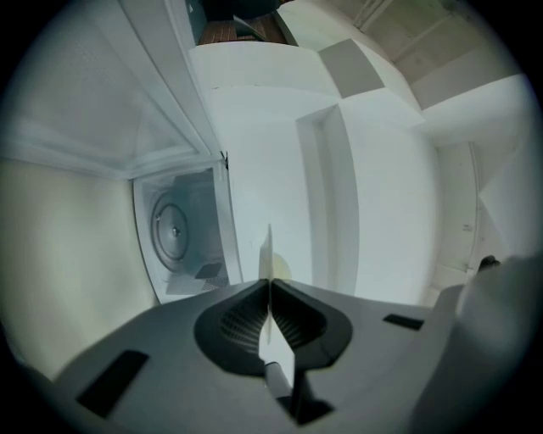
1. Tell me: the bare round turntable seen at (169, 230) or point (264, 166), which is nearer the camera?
the bare round turntable seen at (169, 230)
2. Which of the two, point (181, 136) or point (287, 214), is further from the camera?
point (287, 214)
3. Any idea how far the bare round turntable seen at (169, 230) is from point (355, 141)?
75.8 centimetres
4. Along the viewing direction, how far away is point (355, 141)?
44.9 centimetres
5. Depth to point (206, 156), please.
20.3 centimetres
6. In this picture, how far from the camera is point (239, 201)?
53.0 centimetres
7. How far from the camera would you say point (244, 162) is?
52.5 centimetres
